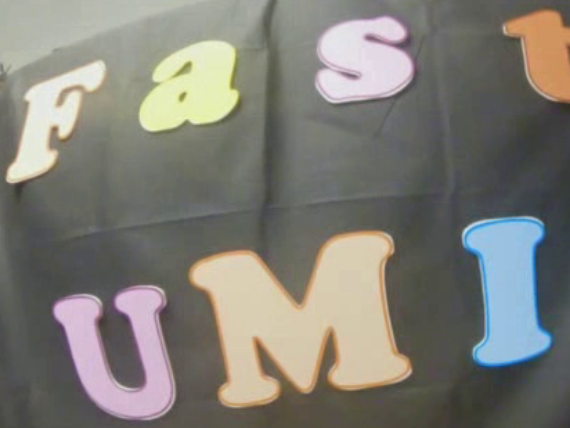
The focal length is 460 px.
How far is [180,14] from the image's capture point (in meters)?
0.990

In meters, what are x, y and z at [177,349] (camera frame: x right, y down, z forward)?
(-0.224, 0.283, 0.824)

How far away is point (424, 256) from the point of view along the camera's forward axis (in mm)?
784

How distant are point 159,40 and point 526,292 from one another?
1.045 metres

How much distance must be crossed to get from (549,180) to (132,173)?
853 millimetres

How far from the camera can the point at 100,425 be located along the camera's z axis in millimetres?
822

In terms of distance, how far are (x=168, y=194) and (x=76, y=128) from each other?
322mm

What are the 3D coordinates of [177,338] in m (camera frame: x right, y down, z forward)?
(-0.221, 0.258, 0.827)

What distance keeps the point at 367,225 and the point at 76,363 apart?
0.697 metres

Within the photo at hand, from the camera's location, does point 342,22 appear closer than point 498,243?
No

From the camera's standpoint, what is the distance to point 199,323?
827mm

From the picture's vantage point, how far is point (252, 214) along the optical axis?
2.790 feet

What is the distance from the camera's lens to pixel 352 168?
2.751 feet

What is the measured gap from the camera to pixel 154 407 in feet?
2.653

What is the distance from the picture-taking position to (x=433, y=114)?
835 millimetres

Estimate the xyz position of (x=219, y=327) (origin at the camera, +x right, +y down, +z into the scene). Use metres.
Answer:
(-0.132, 0.235, 0.819)

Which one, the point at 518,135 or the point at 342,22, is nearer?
the point at 518,135

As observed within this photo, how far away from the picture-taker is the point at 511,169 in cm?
78.9

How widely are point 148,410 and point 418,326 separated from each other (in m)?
0.587

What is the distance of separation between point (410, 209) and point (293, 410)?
0.486 m

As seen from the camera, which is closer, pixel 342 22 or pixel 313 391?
pixel 313 391
